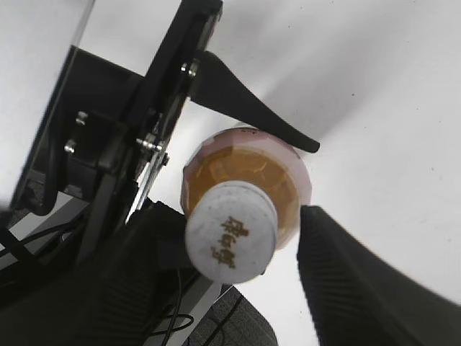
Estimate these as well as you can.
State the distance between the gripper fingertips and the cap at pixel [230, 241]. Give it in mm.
10 mm
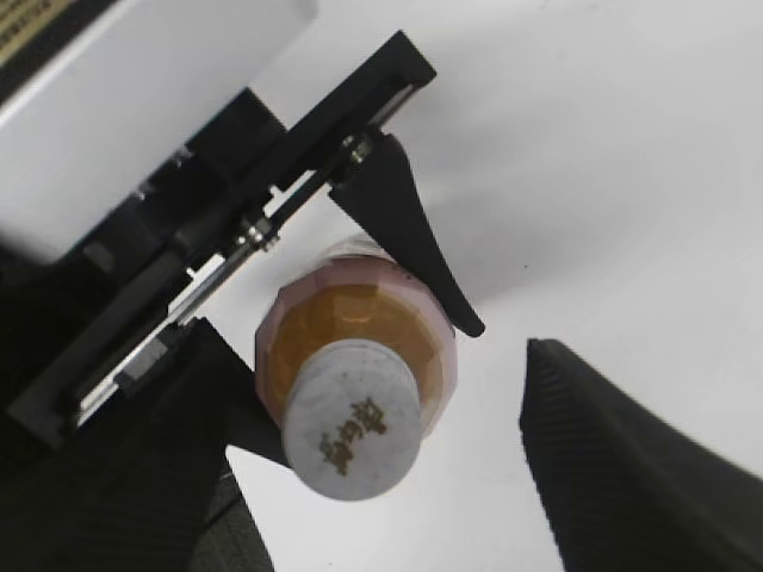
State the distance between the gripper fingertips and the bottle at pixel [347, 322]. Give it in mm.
41 mm
